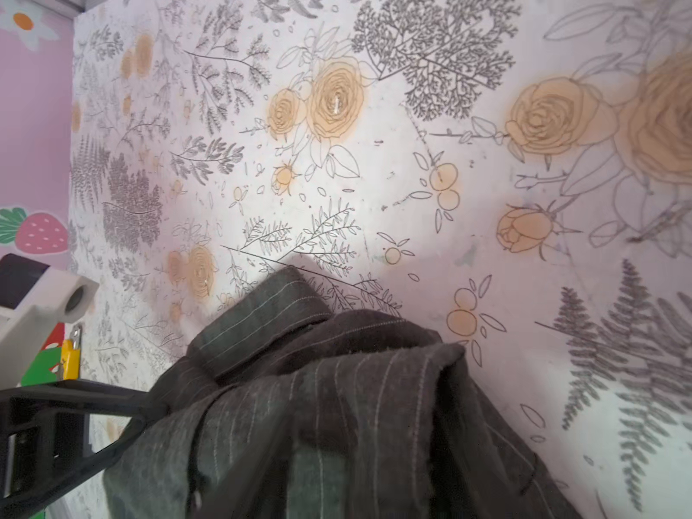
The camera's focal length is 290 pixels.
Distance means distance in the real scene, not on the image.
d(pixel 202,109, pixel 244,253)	121 millimeters
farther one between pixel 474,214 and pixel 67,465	pixel 67,465
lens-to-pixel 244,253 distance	215 millimeters
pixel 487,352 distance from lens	121 millimeters
